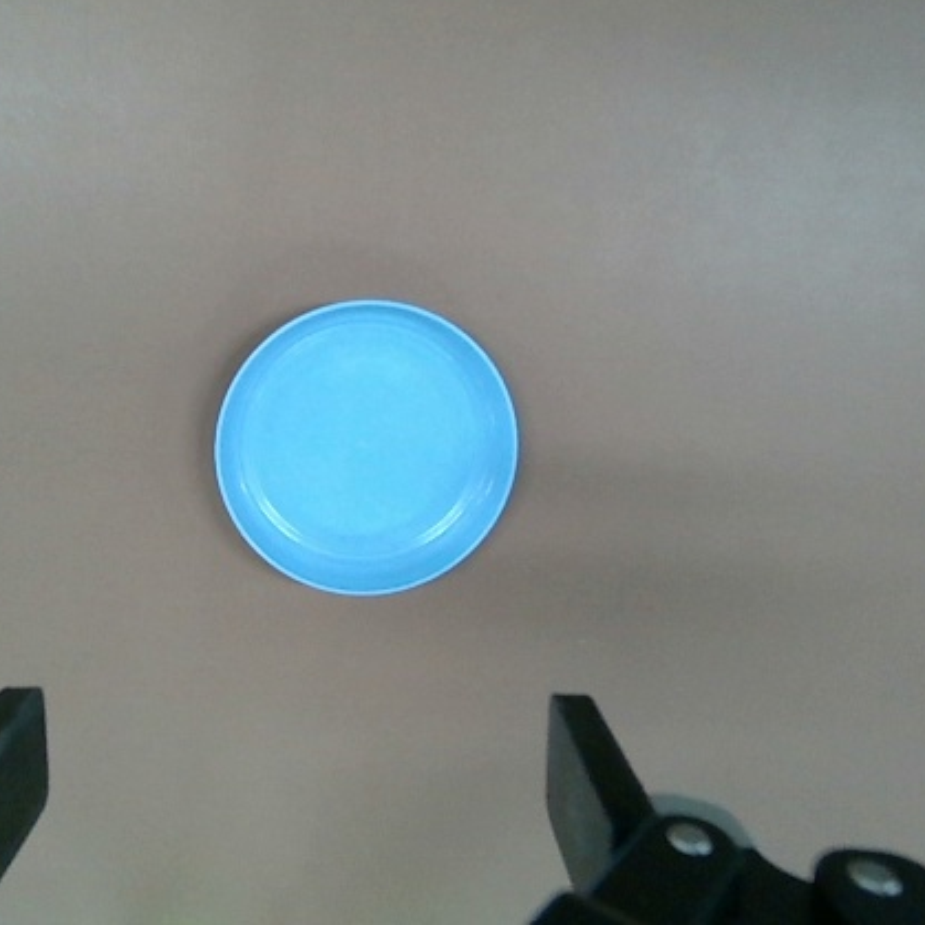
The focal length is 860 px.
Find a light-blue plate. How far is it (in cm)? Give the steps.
Position in the image: (367, 422)
Edge pixels: (217, 448), (517, 448)
Apparent size = 517 - 217 = 300 px
Real size ≈ 19.8 cm
Distance from the camera = focal length * real size / apparent size = 860 * 19.8 / 300 = 56.8 cm
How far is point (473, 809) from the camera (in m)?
0.635
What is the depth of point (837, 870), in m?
0.097
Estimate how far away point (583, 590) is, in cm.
61.1
